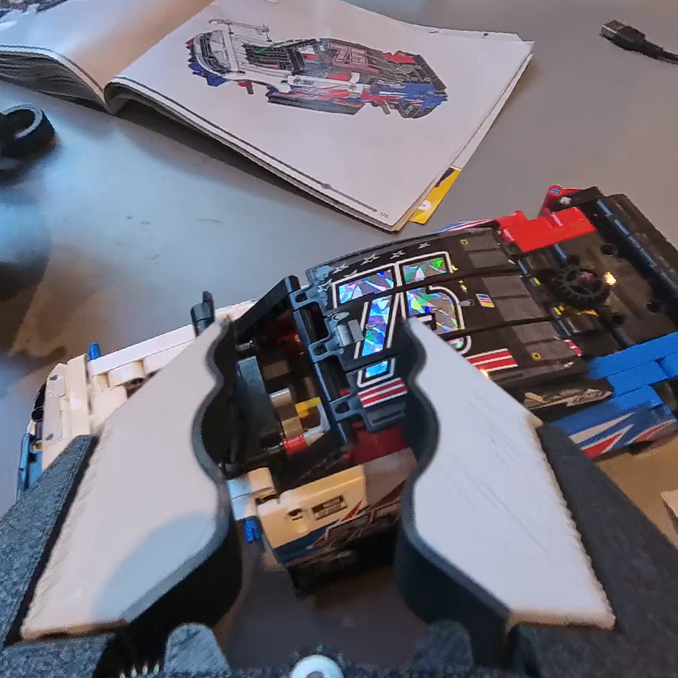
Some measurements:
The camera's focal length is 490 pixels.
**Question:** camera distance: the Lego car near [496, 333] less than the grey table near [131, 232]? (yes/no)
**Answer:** Yes.

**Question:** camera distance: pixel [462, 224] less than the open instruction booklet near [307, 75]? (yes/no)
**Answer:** Yes.

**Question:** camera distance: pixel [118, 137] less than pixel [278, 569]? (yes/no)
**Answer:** No.

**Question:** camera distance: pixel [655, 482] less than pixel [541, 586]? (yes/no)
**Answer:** No.

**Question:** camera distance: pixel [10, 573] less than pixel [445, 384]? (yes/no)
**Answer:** Yes.

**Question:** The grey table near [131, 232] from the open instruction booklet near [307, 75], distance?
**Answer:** 17.7 centimeters.

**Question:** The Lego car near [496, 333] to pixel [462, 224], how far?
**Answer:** 6.6 centimeters.

